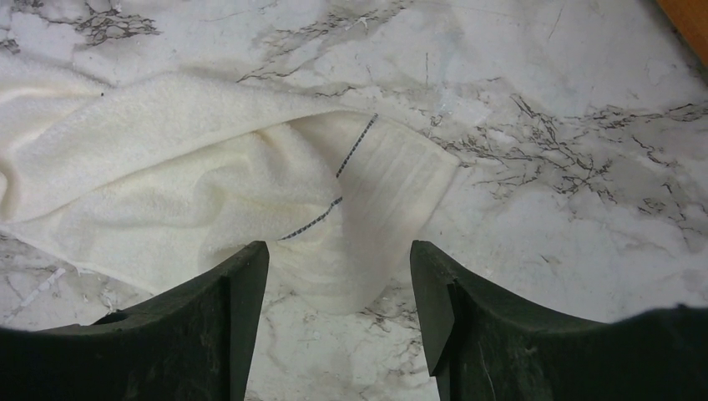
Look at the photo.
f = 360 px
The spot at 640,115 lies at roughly 0.227 m from the camera.
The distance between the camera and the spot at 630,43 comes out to 0.221 m.
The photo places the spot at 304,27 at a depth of 0.248 m.
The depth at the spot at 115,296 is 0.307 m.
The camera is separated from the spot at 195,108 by 0.244 m.
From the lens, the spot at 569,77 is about 0.229 m away.
